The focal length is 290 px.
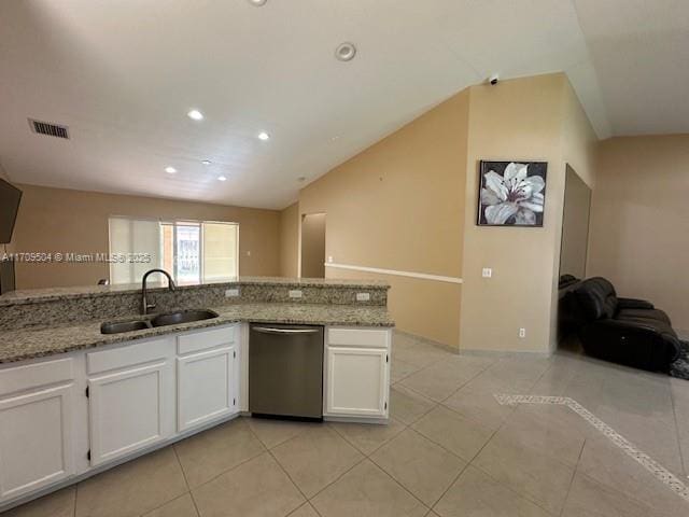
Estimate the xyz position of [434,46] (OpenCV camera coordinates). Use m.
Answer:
(0.87, -2.06, 2.84)

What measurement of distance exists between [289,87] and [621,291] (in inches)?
252

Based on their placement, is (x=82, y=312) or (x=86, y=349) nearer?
(x=86, y=349)

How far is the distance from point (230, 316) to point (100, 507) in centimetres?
118

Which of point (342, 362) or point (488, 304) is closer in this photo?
point (342, 362)

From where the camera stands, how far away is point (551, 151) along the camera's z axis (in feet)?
11.4

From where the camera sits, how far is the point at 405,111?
4.00m

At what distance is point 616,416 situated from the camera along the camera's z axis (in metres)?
2.46

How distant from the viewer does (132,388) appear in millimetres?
1773

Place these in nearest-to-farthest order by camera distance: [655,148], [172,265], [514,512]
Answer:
1. [514,512]
2. [655,148]
3. [172,265]

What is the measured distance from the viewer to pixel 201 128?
3801 millimetres

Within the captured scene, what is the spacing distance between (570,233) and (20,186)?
9324 mm

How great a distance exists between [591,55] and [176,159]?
5.60 m

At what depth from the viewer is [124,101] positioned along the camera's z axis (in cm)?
315

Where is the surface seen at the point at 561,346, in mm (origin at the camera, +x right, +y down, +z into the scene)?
(3089, 1249, 4156)

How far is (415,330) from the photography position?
14.2ft

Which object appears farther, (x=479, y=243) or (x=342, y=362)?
(x=479, y=243)

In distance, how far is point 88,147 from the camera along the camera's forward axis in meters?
4.09

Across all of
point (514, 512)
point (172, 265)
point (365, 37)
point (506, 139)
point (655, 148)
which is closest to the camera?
point (514, 512)

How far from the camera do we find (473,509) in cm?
155

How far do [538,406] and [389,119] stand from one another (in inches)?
149

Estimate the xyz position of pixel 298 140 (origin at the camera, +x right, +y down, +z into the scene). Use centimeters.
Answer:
(-69, -177, 437)

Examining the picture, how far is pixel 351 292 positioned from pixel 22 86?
3.73m
